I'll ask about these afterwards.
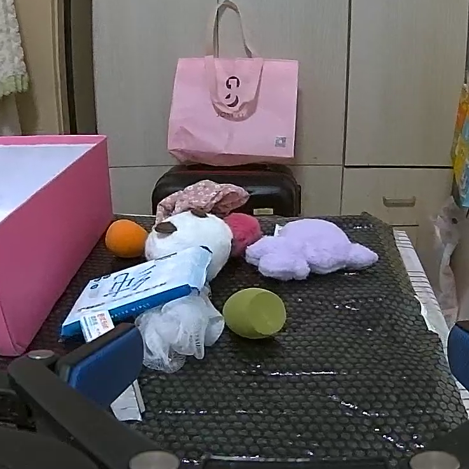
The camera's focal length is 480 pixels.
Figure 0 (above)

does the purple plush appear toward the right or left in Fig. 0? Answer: Right
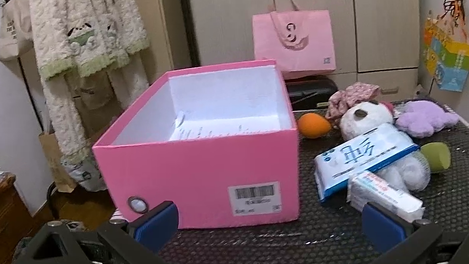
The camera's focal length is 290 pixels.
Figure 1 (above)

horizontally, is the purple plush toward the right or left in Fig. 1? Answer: Right
